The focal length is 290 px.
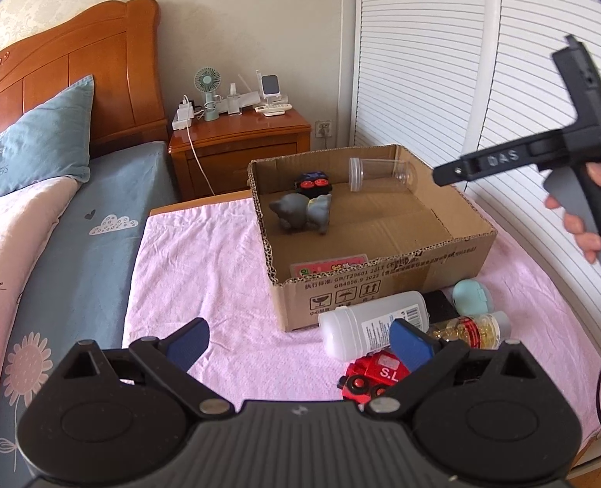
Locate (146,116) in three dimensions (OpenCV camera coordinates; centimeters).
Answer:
(-55.6, -46.8, 87.2)

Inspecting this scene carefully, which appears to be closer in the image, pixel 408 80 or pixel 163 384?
pixel 163 384

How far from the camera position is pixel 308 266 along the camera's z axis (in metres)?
0.31

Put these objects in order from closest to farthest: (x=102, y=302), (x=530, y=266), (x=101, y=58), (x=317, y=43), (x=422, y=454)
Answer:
(x=422, y=454)
(x=530, y=266)
(x=102, y=302)
(x=101, y=58)
(x=317, y=43)

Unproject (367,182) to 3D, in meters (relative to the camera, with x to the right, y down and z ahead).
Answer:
(0.105, -0.097, 0.442)

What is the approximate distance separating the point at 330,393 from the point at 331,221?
22.3 cm

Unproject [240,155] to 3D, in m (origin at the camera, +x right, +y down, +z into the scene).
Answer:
(-0.196, -0.292, 0.902)

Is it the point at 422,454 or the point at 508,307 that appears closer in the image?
the point at 422,454

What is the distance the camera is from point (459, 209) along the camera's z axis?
0.32 metres

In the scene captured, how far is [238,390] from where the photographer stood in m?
0.23

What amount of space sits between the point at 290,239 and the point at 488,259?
27.4cm

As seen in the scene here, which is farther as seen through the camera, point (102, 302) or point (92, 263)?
point (92, 263)

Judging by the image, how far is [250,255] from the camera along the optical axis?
35.8 centimetres

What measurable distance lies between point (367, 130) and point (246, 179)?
1.991 feet

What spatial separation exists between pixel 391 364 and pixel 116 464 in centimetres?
22.4

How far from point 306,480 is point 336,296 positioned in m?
0.21

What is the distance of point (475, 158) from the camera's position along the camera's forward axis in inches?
6.28

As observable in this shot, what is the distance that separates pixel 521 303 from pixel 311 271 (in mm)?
274

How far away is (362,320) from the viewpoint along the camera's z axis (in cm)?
21.2

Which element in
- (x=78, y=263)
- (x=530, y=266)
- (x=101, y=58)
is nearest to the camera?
(x=530, y=266)

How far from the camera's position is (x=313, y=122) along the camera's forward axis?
4.303ft

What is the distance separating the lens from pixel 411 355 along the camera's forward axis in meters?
0.11

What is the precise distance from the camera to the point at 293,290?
230mm
